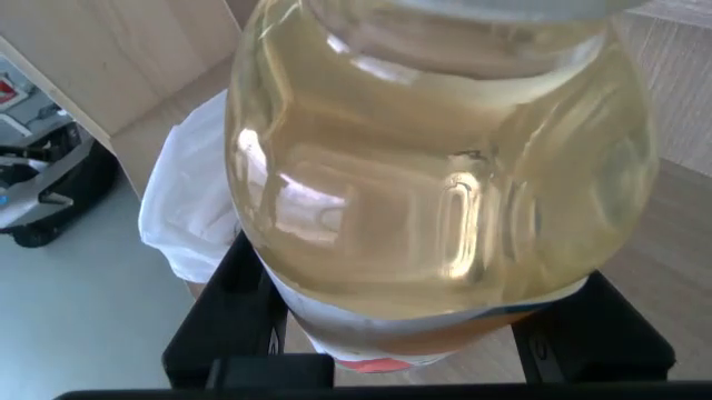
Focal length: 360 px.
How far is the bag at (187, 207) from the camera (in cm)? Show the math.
Physical size ≈ 17.6 cm
Endpoints: (179, 125), (195, 282)
Apparent size = √((195 - 179)² + (282 - 125)²) = 158 px
Distance = focal length × physical size / apparent size = 360 × 17.6 / 158 = 40.1 cm
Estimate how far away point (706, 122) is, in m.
0.340
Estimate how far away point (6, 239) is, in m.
1.725
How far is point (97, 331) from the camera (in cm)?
131.4
